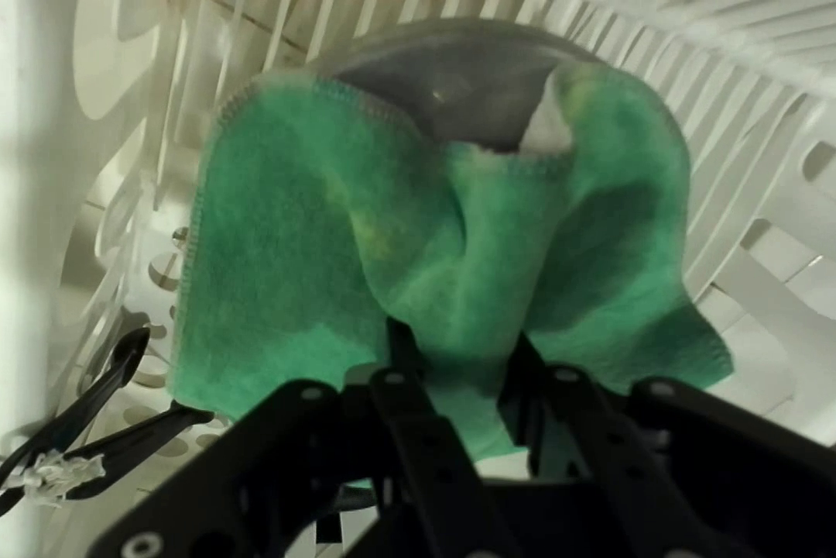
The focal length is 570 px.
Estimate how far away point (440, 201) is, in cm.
13.3
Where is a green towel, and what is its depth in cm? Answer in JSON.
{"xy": [365, 223], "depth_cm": 13.8}
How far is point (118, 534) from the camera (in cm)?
8.3
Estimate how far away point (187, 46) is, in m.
0.23
